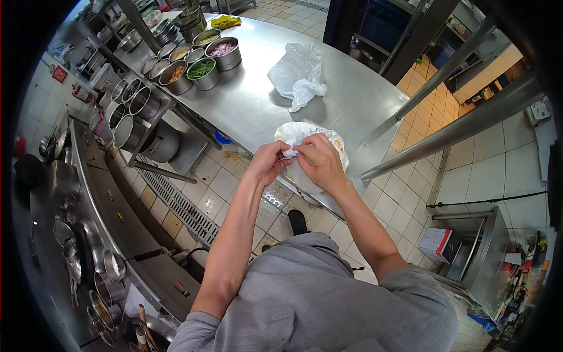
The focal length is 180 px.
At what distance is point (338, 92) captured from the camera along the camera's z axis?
1.906ft

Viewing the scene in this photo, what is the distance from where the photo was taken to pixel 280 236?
1.347 meters

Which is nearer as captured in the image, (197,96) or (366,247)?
(366,247)

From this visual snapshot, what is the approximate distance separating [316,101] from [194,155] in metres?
1.075

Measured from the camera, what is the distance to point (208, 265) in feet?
1.017

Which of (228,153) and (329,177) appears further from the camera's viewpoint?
(228,153)

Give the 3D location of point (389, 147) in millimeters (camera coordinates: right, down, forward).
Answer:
(367, -137, 559)

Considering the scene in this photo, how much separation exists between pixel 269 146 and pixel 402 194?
144.8cm

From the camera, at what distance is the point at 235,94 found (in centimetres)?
58.9

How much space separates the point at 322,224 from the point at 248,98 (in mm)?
1063

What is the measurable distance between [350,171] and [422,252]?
1448 mm

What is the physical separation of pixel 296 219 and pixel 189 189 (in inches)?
37.68

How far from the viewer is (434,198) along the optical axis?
4.069 ft

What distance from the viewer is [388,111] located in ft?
1.864

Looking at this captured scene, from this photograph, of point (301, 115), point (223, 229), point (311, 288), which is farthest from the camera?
point (301, 115)

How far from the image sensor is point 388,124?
0.563 m

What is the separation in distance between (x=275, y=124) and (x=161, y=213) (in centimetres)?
143.5

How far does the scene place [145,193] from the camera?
4.501 feet

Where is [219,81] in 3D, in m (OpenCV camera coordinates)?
(-0.279, -0.428, 0.609)

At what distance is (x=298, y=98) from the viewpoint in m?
0.518

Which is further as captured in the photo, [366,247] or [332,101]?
[332,101]

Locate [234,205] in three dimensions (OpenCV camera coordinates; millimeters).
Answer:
(-107, 40, 350)

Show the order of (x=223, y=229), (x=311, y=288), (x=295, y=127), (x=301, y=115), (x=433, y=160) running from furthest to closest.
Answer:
1. (x=433, y=160)
2. (x=301, y=115)
3. (x=295, y=127)
4. (x=223, y=229)
5. (x=311, y=288)
